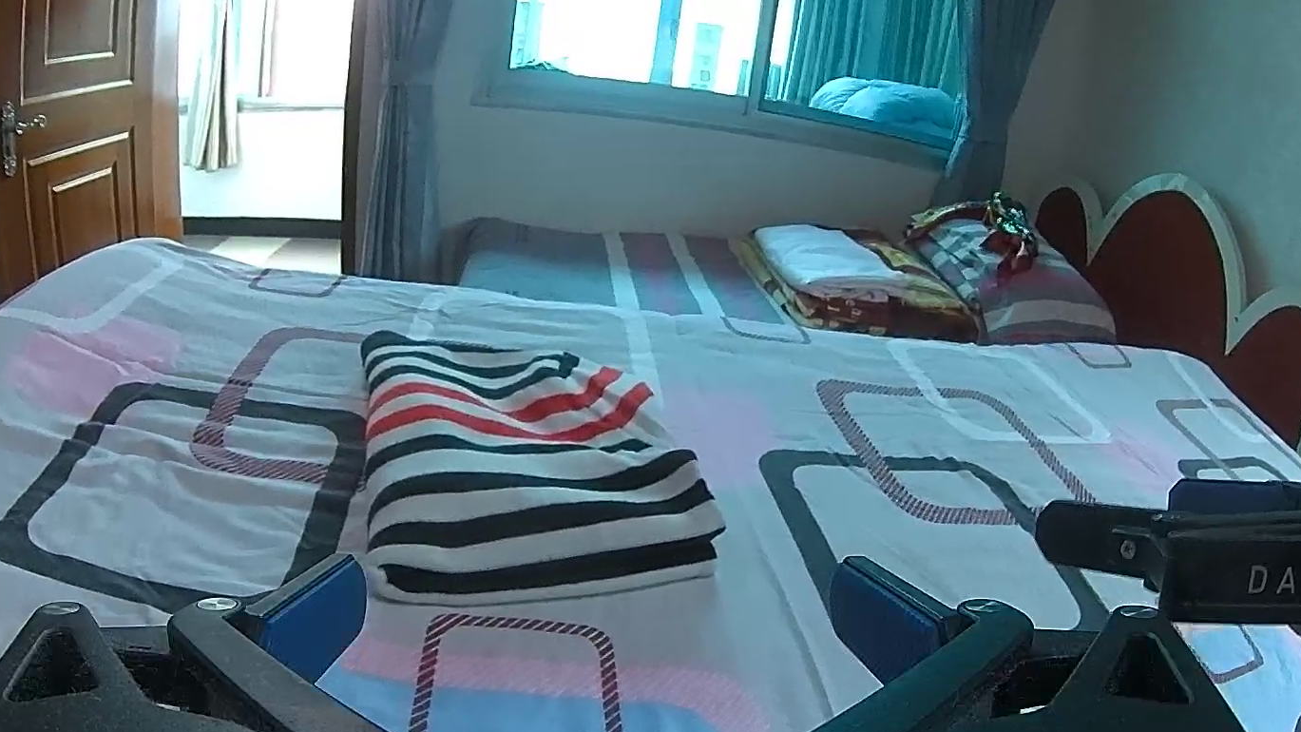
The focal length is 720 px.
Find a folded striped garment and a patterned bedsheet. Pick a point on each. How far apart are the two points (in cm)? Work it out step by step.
Folded striped garment: at (533, 471), depth ≈ 45.4 cm
Patterned bedsheet: at (932, 399), depth ≈ 74.0 cm
Difference in the image plane ≈ 41.6 cm
Depth difference = 74.0 - 45.4 = 28.6 cm
Total distance = √(difference in the image plane² + depth difference²) = √(41.6² + 28.6²) = 50.5 cm
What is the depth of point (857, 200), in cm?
222.9
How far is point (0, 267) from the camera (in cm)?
137.8
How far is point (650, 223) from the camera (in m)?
2.210
